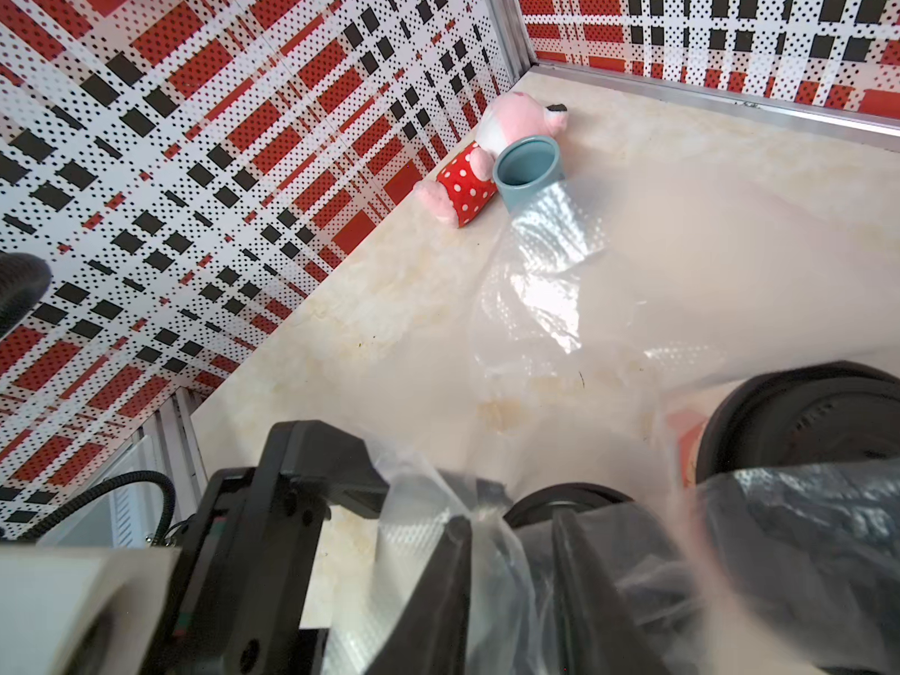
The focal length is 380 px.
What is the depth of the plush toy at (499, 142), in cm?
43.5
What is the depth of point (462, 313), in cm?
44.0
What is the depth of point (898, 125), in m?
0.38
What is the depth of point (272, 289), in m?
0.58
